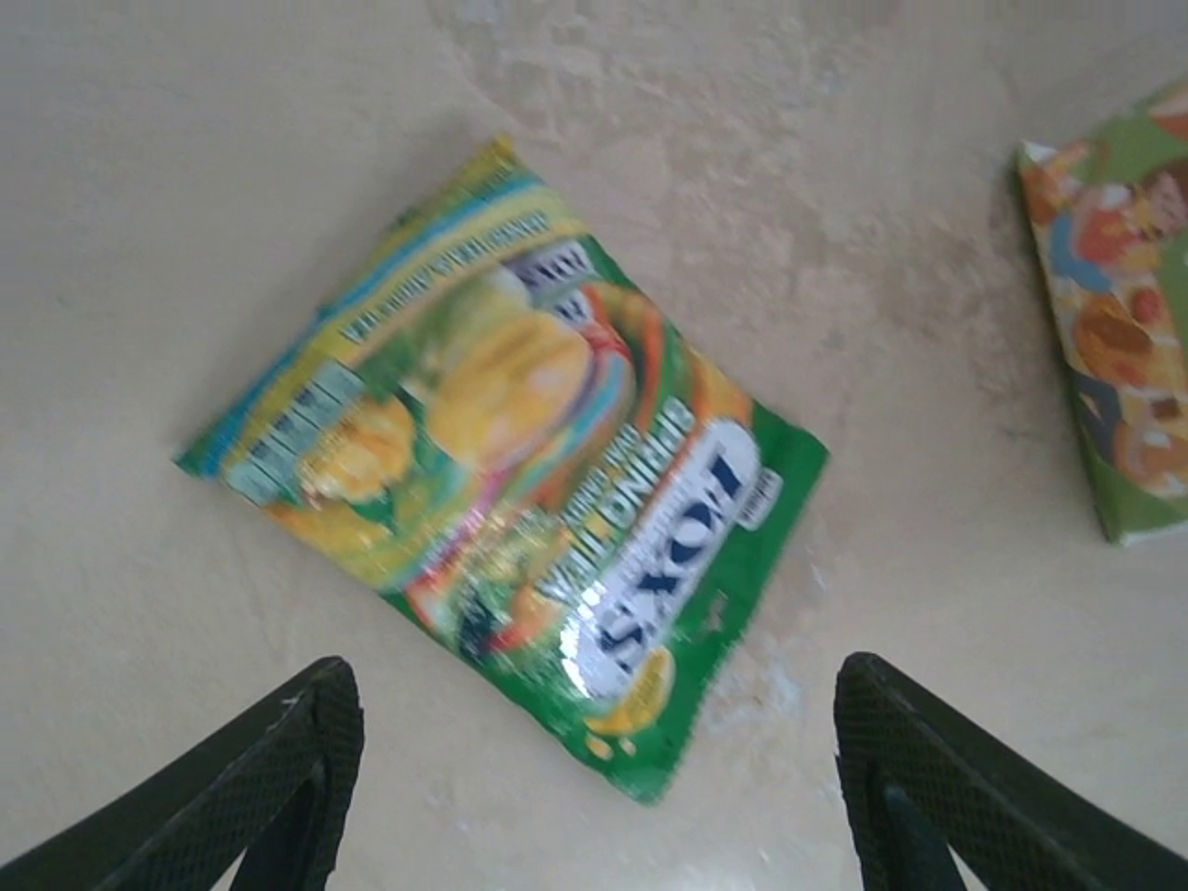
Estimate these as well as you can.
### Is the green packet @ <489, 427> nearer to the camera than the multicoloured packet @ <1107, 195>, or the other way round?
The multicoloured packet @ <1107, 195> and the green packet @ <489, 427> differ in depth, and the closer of them is the green packet.

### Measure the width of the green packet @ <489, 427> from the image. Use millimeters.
For the green packet @ <489, 427>, the width is 163 mm.

